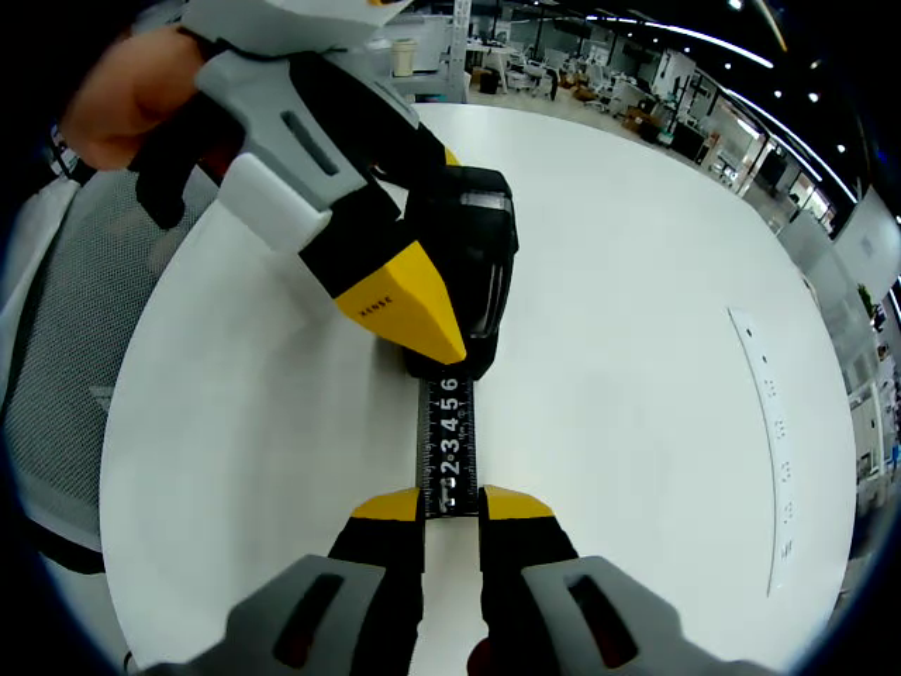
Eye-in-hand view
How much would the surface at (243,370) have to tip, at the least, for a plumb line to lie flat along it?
90 degrees
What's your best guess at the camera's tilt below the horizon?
59 degrees
